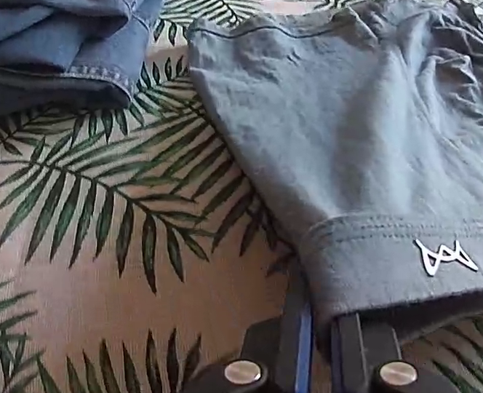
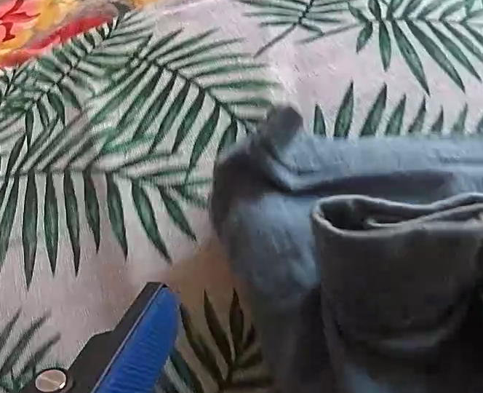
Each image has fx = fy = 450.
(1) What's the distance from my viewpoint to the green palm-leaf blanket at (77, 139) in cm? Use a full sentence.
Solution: The depth of the green palm-leaf blanket at (77, 139) is 20.3 centimeters.
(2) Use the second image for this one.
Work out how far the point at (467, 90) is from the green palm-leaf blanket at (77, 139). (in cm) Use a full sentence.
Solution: The green palm-leaf blanket at (77, 139) lies at a distance from the point at (467, 90) of about 18.4 centimeters.
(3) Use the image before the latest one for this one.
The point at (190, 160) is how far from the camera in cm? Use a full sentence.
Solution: The range from the camera to the point at (190, 160) is 22.4 centimeters.
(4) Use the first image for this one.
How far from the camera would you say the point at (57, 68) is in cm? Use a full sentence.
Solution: The range from the camera to the point at (57, 68) is 22.0 centimeters.
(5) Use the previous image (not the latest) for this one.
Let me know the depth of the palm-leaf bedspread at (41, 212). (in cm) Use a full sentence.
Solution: Along the camera's viewing axis, the palm-leaf bedspread at (41, 212) is 20.0 centimeters out.
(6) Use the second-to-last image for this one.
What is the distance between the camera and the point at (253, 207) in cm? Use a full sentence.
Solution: The image puts the point at (253, 207) at a depth of 20.3 centimeters.
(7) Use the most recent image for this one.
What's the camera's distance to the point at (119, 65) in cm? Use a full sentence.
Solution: The distance from the camera to the point at (119, 65) is 23.1 centimeters.
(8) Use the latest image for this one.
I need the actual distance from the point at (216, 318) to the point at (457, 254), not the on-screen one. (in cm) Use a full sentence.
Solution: Going straight from the point at (216, 318) to the point at (457, 254) covers 8.2 centimeters.
